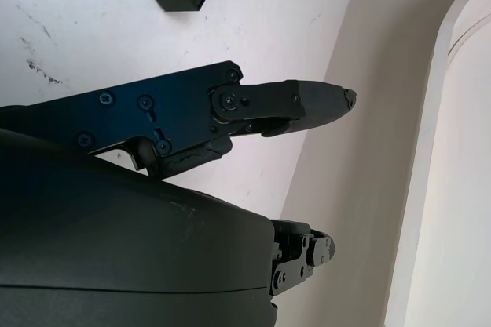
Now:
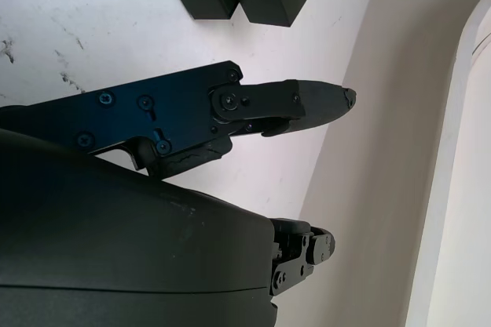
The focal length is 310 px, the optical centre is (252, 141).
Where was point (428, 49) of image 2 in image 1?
[408, 47]
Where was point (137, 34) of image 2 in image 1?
[106, 25]
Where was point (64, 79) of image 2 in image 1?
[31, 66]
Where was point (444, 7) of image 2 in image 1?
[423, 5]
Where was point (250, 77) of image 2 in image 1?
hidden
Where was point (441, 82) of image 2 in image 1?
[420, 78]
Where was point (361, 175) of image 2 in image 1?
[345, 170]
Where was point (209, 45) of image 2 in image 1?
[182, 38]
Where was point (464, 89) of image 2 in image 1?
[441, 84]
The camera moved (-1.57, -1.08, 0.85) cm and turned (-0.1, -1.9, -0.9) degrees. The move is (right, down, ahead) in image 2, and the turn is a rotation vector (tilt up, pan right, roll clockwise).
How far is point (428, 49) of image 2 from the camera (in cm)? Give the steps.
In image 1: (408, 47)
Lens distortion: small
With the camera's turn undone = (408, 47) rotated by (0.1, 1.9, 0.9) degrees = (423, 47)
Disparity in x = 423 - 428 = -5 px, too small to triangulate
Depth by eye: about 112.4 cm
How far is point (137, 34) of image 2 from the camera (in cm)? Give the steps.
In image 1: (106, 25)
Lens distortion: small
With the camera's turn undone = (106, 25) rotated by (0.1, 1.9, 0.9) degrees = (120, 24)
Disparity in x = 120 - 137 = -17 px
Pixels from centre = 120 - 252 = -132 px
Depth = (focal length * move right - pixels from centre * move ahead) / disparity = (310 * (-1.57) - (-132) * 0.85) / (-17) = (-486.7 - (-112.2)) / (-17) = -374.5 / (-17) = 22.0 cm
